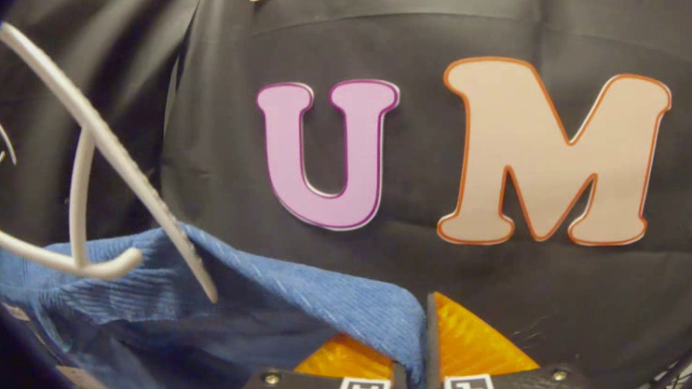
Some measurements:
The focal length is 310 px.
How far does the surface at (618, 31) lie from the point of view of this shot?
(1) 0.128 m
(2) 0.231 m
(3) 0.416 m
(2) 0.231 m
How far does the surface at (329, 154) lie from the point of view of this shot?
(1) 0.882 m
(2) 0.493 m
(2) 0.493 m
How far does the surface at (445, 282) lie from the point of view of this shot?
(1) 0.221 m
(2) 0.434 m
(2) 0.434 m
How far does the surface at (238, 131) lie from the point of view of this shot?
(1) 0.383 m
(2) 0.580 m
(2) 0.580 m
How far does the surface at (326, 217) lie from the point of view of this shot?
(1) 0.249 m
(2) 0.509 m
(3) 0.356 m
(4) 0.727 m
(2) 0.509 m
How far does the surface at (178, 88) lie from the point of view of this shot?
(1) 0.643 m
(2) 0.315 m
(1) 0.643 m
